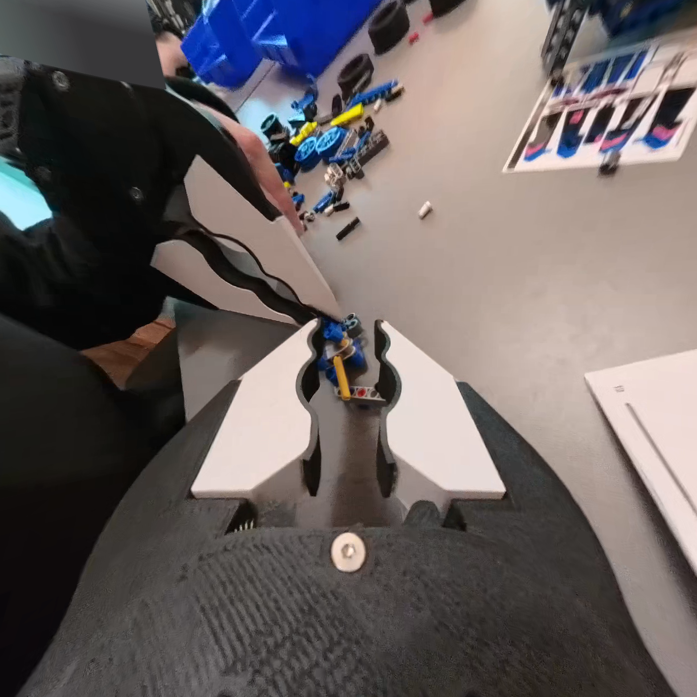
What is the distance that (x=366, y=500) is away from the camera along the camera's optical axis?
0.513 ft

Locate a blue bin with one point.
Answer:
[264, 34]

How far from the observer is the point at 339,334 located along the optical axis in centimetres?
17.0

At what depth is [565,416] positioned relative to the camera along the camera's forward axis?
123mm

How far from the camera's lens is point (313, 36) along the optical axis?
381 mm

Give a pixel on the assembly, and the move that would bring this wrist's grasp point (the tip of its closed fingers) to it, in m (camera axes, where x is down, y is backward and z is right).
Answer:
[339, 362], offset (0.022, -0.017, -0.005)

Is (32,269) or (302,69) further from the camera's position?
(302,69)

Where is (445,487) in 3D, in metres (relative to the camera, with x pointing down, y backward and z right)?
(0.030, -0.063, 0.021)

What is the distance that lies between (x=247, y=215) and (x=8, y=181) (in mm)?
4341

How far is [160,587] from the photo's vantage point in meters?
0.045

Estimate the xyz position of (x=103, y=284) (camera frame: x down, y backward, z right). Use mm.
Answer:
(-63, -287, -240)

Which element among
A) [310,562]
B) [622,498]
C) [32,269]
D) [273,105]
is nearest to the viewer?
[310,562]

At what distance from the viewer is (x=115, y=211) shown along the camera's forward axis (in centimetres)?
13.9

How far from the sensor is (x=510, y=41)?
0.745 ft

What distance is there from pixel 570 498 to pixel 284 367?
82 mm

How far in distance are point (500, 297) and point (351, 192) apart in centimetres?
17.8

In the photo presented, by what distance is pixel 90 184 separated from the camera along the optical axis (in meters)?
0.133

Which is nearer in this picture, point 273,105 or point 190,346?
point 190,346

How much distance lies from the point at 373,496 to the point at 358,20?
22.47 inches
